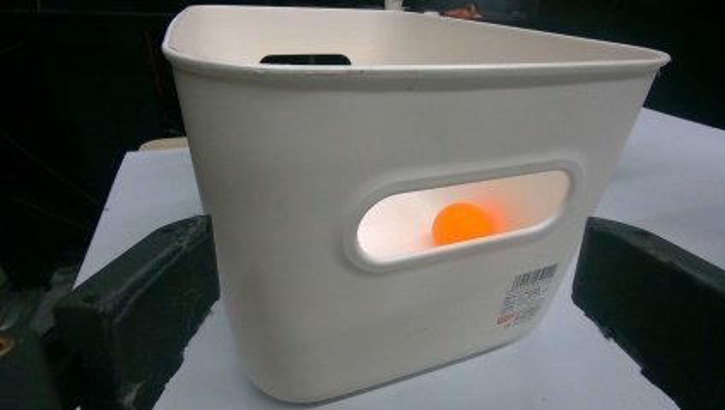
point [125, 322] depth (from camera) = 5.9 cm.
additional distance point [123, 134] beyond point [628, 219] = 74.0 cm.
point [243, 229] depth estimate = 11.5 cm.
Distance (point [243, 229], point [529, 366]) = 16.9 cm.
point [192, 67] vs point [529, 366] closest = Point [192, 67].
sensor-to-point [435, 93] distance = 10.4 cm.
